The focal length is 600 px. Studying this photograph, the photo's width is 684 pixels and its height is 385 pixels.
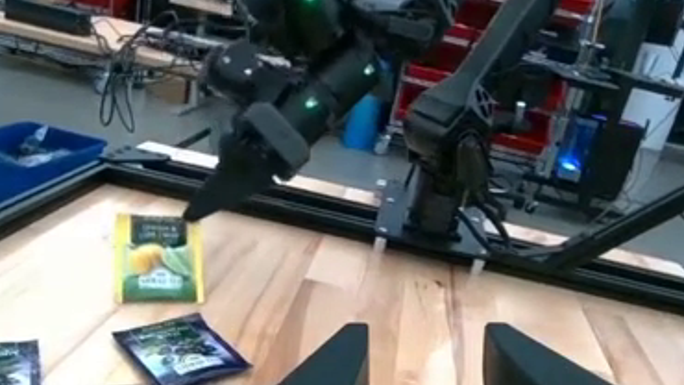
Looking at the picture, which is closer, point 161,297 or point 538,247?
point 161,297

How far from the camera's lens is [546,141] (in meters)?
3.707

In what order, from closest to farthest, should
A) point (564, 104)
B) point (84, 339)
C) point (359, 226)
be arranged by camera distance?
point (84, 339)
point (359, 226)
point (564, 104)

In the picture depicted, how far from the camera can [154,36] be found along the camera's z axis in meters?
2.084

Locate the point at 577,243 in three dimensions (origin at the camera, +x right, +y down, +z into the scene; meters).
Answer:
(0.254, 0.055, 0.629)

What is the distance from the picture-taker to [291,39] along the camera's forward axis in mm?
498

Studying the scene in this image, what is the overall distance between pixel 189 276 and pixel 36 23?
6.036ft

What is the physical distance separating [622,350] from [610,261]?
0.631 ft

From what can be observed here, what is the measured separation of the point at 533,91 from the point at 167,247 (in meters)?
3.399

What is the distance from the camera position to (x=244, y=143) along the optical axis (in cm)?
48.9

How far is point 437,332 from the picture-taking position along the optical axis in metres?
0.493

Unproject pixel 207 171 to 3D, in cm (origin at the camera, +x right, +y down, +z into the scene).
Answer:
(-15.9, -2.4, 73.1)

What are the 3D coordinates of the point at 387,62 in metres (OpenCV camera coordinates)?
(0.041, -0.114, 0.541)

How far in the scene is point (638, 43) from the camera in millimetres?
3740

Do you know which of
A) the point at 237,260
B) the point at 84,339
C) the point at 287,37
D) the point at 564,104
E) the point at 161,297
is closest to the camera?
the point at 84,339

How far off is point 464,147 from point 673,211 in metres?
0.229

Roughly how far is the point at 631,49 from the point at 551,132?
753 mm

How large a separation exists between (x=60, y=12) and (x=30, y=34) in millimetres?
121

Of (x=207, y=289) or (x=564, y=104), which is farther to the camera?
(x=564, y=104)

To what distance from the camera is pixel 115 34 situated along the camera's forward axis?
2.048 m

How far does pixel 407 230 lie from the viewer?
2.131 ft

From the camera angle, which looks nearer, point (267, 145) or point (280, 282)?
point (267, 145)

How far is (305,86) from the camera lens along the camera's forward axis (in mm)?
505
